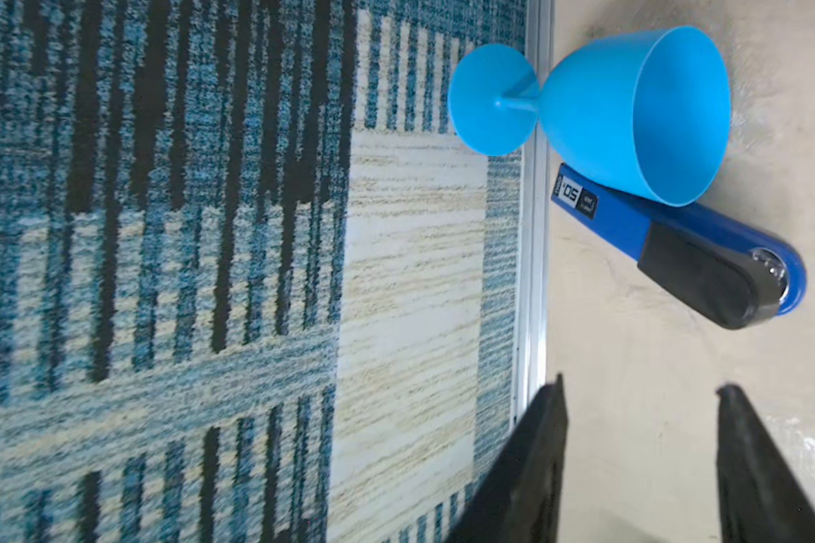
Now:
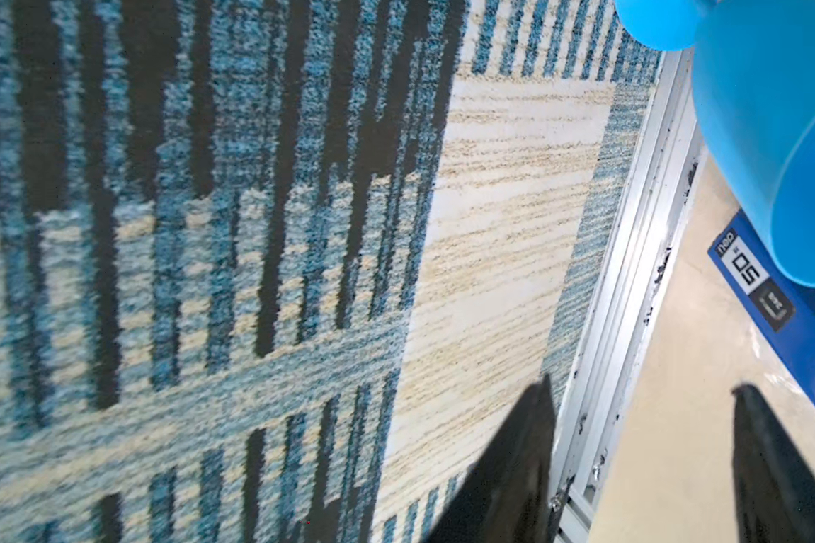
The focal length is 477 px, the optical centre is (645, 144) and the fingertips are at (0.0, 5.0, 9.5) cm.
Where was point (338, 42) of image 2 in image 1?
[267, 105]
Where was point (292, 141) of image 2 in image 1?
[237, 172]
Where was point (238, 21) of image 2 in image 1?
[202, 92]
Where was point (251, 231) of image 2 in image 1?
[209, 239]
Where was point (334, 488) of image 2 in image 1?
[283, 514]
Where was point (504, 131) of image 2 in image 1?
[398, 172]
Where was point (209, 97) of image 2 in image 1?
[183, 140]
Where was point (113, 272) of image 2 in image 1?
[114, 262]
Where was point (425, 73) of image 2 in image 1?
[330, 127]
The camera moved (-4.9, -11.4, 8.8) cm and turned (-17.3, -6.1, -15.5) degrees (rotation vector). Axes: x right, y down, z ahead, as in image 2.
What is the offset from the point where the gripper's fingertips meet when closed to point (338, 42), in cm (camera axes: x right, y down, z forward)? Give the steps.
Match in image 1: (267, 105)
Lens distortion: small
Corrected for the turn = (267, 105) rotated by (17.3, 6.1, 15.5) degrees = (353, -137)
Shift in y = -137 - 42 = -179 px
Pixels from centre = -137 - 144 = -281 px
Depth = (focal length * move down - pixels from centre * move ahead) / shift = (477 * (-11.4) - (-281) * 8.8) / (-179) = (-5437.8 - (-2472.8)) / (-179) = -2965 / (-179) = 16.6 cm
Right of the camera ≈ -10.7 cm
Down from the camera ≈ -3.3 cm
From the fingertips = (right, down, depth) - fingertips = (-10.7, -3.3, 16.6) - (0.0, 5.0, 9.5) = (-10.7, -8.3, 7.1) cm
Between the fingers? no
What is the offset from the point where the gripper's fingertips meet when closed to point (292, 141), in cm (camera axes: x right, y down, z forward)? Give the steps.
Match in image 1: (237, 172)
Lens distortion: small
Corrected for the turn = (237, 172) rotated by (17.3, 6.1, 15.5) degrees = (323, -72)
Shift in y = -72 - 141 = -213 px
Pixels from centre = -72 - 144 = -216 px
Depth = (focal length * move down - pixels from centre * move ahead) / shift = (477 * (-11.4) - (-216) * 8.8) / (-213) = (-5437.8 - (-1900.8)) / (-213) = -3537 / (-213) = 16.6 cm
Right of the camera = (x - centre x) * depth / focal length = (292 - 645) * 16.6 / 477 = -12.3 cm
Down from the camera = (y - centre y) * depth / focal length = (141 - 144) * 16.6 / 477 = -0.1 cm
From the fingertips = (right, down, depth) - fingertips = (-12.3, -0.1, 16.6) - (0.0, 5.0, 9.5) = (-12.3, -5.1, 7.1) cm
Between the fingers? no
